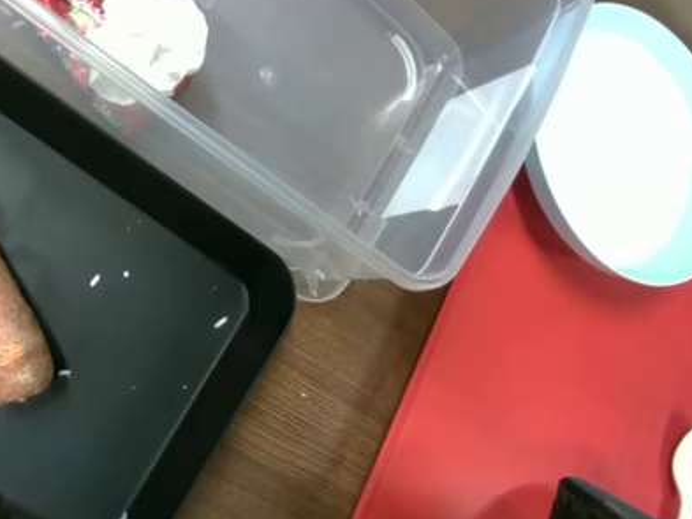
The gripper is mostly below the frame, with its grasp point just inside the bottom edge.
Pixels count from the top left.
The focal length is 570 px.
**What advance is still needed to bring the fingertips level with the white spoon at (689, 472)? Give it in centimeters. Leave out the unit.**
23.7

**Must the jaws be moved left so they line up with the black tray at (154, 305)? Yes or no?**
yes

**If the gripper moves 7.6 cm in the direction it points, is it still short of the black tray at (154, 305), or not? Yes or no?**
yes

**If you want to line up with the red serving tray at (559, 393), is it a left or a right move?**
right

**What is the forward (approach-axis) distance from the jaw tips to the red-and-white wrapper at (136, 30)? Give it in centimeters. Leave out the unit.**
19.2

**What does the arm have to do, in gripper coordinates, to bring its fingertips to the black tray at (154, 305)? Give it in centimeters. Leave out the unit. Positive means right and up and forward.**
-6.1, -5.2, 18.5

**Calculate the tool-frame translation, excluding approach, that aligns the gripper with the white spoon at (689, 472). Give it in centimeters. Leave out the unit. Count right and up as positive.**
29.1, -20.9

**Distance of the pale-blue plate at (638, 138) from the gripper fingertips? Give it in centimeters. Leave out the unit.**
41.6

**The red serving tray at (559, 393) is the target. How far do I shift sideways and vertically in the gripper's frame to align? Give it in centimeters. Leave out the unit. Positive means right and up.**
18.5, -14.3

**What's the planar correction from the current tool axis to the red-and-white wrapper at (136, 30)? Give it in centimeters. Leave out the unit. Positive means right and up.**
-5.8, 7.1

